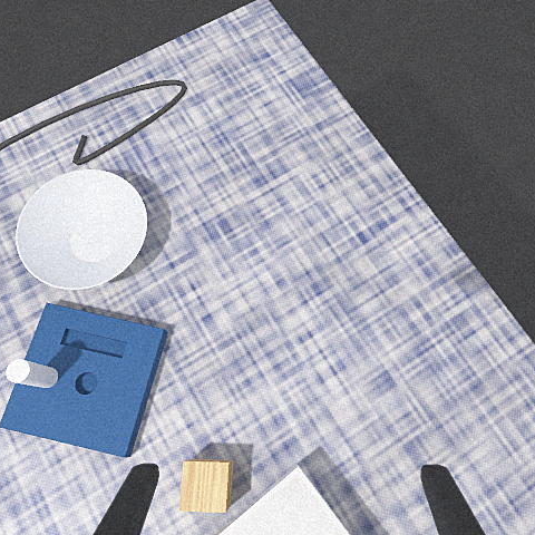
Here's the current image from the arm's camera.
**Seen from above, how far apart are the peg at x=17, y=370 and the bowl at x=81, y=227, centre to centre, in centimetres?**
11.8 cm

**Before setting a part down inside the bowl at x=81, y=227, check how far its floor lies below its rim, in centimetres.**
2.7 cm

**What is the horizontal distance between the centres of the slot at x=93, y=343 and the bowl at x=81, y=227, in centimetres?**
9.2 cm

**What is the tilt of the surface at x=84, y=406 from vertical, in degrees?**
90°

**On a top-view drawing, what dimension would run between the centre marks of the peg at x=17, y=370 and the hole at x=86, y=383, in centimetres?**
3.0 cm

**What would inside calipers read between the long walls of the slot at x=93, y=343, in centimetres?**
1.3 cm

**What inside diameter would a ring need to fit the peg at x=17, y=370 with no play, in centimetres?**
1.6 cm

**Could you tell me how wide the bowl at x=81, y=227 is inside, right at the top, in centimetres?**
10.1 cm

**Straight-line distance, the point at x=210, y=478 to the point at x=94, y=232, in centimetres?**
22.5 cm

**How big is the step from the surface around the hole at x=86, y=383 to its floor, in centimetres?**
0.7 cm

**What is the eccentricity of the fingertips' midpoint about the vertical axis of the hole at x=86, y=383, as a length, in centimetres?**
15.9 cm

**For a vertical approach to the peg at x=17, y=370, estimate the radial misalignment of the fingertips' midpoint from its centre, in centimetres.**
18.9 cm

